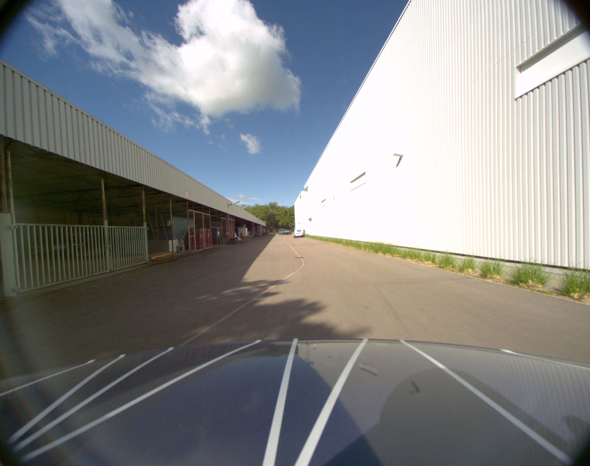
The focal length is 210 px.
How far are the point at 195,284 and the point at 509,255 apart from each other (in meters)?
10.9

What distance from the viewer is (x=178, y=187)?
43.5ft

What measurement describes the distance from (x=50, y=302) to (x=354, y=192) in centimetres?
2138

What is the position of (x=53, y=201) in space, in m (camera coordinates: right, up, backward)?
(-19.14, 2.70, -16.34)

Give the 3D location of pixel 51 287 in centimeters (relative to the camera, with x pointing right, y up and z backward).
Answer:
(-708, -150, -598)

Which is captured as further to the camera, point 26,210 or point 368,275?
point 26,210

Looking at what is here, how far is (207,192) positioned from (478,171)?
18.4m

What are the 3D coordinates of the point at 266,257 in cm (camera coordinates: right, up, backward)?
(-192, -145, -1346)

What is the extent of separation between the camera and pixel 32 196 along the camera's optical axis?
1426 centimetres

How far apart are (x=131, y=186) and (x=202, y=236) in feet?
20.0

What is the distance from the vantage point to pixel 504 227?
736cm

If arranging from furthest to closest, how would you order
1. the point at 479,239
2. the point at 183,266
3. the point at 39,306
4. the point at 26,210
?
1. the point at 26,210
2. the point at 183,266
3. the point at 479,239
4. the point at 39,306

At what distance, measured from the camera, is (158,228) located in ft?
53.8

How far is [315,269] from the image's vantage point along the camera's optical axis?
9.04 meters

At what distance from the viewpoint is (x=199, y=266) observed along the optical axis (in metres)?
10.4

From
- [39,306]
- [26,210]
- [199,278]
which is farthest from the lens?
[26,210]

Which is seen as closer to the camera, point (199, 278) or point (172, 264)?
point (199, 278)

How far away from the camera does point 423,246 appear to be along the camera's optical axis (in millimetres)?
11586

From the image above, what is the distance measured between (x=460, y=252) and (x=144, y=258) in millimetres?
14793

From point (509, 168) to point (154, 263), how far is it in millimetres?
15892

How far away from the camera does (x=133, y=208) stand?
2413 centimetres

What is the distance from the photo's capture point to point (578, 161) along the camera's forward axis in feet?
18.0

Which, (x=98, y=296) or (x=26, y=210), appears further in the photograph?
(x=26, y=210)
